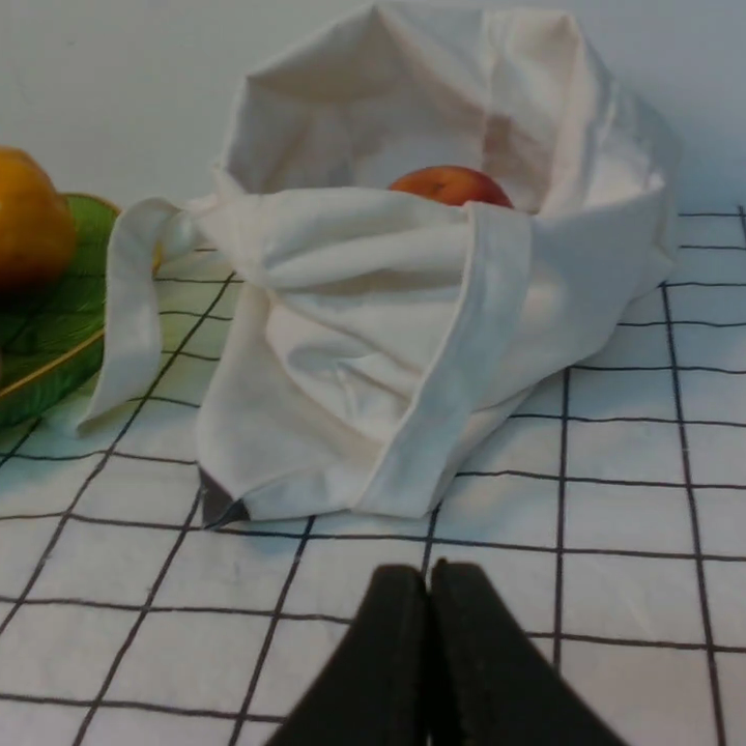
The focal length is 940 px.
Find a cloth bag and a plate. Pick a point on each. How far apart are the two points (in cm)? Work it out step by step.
Cloth bag: at (420, 304), depth ≈ 37.1 cm
Plate: at (51, 324), depth ≈ 50.1 cm
Difference across the image ≈ 19.0 cm
Depth difference = 50.1 - 37.1 = 13.0 cm
Total distance = sqrt(difference across the image^2 + depth difference^2) = sqrt(19.0^2 + 13.0^2) = 23.0 cm
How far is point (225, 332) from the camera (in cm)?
49.6
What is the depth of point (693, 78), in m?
0.543
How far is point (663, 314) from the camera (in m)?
0.493
